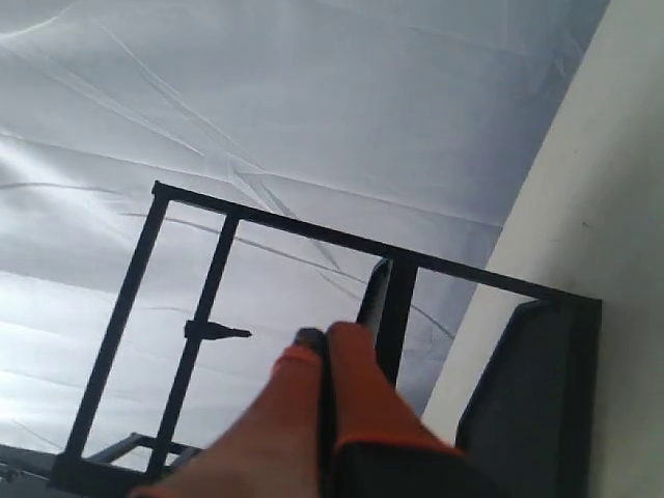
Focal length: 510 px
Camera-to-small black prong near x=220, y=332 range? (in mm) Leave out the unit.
402
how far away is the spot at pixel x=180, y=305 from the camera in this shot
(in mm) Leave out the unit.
886
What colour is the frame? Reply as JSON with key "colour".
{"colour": "black"}
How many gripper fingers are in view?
There are two gripper fingers in view.
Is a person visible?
No, nobody is visible.
